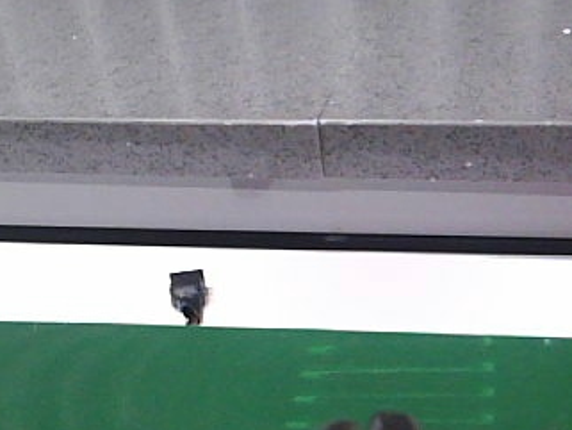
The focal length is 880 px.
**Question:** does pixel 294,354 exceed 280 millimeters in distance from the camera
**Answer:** Yes

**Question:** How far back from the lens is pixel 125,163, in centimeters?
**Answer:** 57.2

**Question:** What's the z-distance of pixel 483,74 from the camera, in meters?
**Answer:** 0.561

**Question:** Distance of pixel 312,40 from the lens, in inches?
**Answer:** 25.5

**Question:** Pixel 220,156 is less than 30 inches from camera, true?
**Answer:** Yes

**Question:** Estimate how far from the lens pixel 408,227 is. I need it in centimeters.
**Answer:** 56.7

